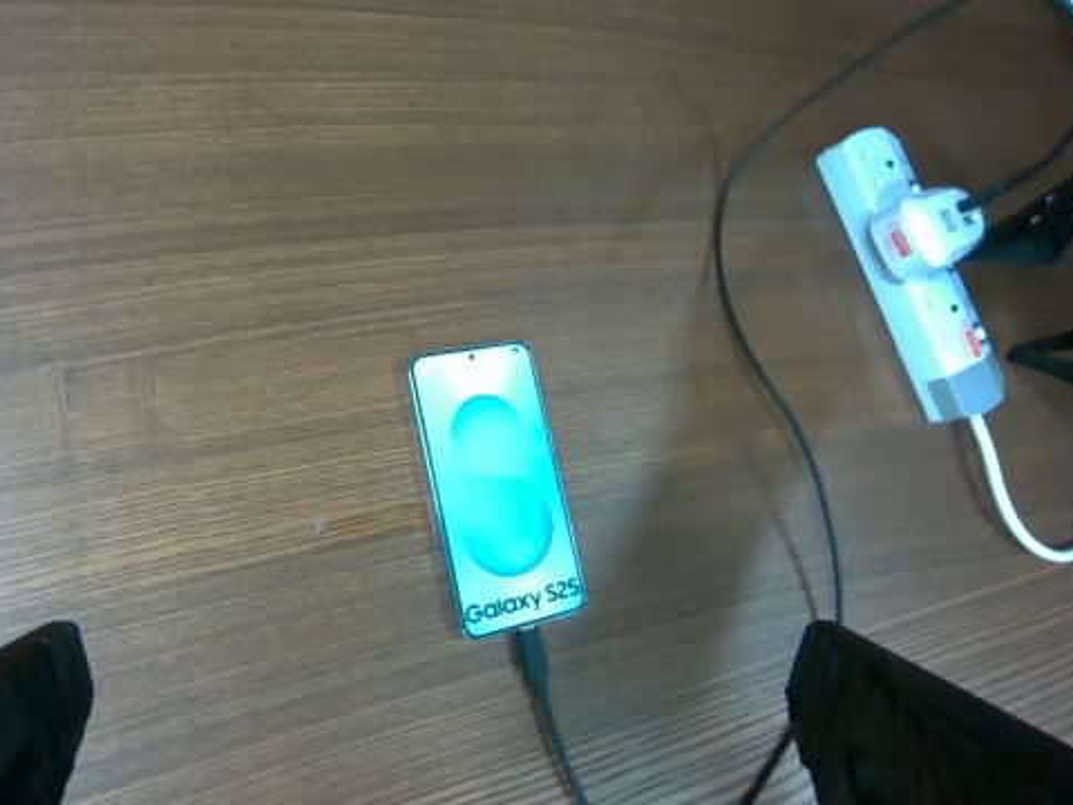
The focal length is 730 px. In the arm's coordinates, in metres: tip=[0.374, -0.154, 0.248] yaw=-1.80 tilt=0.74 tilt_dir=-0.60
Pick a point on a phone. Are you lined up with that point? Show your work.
Phone: at (497, 481)
Going straight down, the gripper lands at: (271, 592)
Offset right in the picture: about 0.111 m
Offset up in the picture: about 0.056 m
Picture right, in the arm's axes = (cos(yaw), sin(yaw)) = (cos(-1.80), sin(-1.80)) = (-0.227, -0.974)
Picture up, in the arm's axes = (-sin(yaw), cos(yaw)) = (0.974, -0.227)
Move = offset right * picture right + offset up * picture up = 0.111 * (-0.227, -0.974) + 0.056 * (0.974, -0.227) = (0.029, -0.121) m
Target = tip + move = (0.374, -0.154) + (0.029, -0.121) = (0.403, -0.275) m
Length of the move = sqrt(0.029^2 + (-0.121)^2) = 0.124 m
Lined up (within 0.02 m)? 0.124 >= 0.02, so no
